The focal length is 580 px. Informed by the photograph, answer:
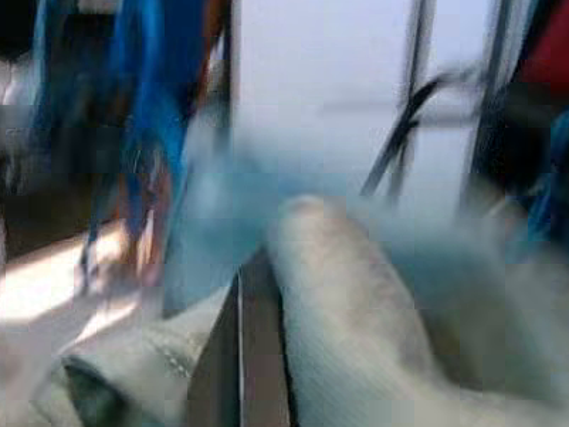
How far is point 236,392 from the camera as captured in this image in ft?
0.23

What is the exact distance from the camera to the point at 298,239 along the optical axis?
0.09 m

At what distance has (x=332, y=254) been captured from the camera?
88mm

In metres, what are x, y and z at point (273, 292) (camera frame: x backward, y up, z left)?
(-0.084, -0.012, 0.002)

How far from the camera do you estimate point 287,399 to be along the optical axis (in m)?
0.07

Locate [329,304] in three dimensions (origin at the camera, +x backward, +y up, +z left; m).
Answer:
(-0.080, -0.012, -0.006)

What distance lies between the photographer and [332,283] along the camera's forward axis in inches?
3.26

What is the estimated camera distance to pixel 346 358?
2.89 inches

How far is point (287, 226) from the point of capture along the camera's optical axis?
93 millimetres

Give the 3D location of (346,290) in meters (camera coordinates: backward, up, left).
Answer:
(-0.082, -0.011, -0.009)

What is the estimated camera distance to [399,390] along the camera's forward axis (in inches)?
2.78

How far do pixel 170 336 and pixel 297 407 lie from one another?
0.03 meters

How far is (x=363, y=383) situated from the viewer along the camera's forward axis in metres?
0.07
